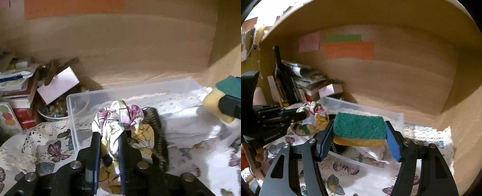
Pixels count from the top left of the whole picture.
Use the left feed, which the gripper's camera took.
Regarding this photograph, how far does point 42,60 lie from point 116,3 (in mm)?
192

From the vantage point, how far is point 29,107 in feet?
0.66

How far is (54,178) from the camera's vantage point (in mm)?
62

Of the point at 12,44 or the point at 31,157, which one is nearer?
the point at 31,157

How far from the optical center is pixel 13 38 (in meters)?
0.22

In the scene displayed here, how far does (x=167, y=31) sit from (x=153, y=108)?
229 millimetres

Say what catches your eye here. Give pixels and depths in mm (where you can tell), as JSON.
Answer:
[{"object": "sponge", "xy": [213, 102], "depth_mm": 126}, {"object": "dark furry scrunchie", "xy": [159, 136], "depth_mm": 198}, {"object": "clear plastic bin", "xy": [76, 98]}, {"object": "floral fabric scrunchie", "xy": [121, 119], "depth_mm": 131}]

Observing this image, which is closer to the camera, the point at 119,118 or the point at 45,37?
the point at 119,118

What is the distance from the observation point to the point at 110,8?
257 mm

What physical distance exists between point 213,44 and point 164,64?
0.21m

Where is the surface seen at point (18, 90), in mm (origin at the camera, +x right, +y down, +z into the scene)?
(-147, -11, 179)

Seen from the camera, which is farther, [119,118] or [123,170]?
[119,118]

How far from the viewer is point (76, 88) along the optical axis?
0.951 feet

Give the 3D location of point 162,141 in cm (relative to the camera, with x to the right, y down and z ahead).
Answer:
(6.0, 6.1, 20.0)

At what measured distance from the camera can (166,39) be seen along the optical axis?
1.117ft

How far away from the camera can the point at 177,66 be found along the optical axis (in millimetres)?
402

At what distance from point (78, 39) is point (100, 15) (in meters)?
0.07

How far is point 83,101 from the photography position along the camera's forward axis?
0.23 m
